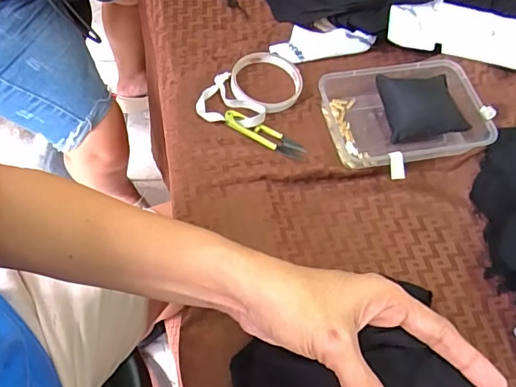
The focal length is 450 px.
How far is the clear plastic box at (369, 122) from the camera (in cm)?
51.8
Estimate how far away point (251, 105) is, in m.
0.53
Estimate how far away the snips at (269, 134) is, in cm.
51.4
